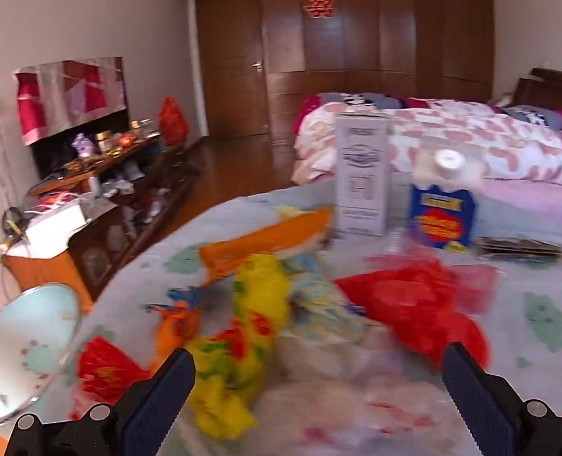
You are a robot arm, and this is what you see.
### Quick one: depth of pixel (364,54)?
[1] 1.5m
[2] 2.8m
[2] 2.8m

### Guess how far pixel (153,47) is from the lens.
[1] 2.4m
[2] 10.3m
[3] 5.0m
[1] 2.4m

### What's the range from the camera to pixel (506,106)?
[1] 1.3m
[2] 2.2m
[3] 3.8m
[2] 2.2m

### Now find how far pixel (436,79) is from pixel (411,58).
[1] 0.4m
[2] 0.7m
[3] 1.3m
[1] 0.4m

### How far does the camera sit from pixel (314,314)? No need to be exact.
0.2m

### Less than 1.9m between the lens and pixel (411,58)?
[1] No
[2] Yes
[1] No

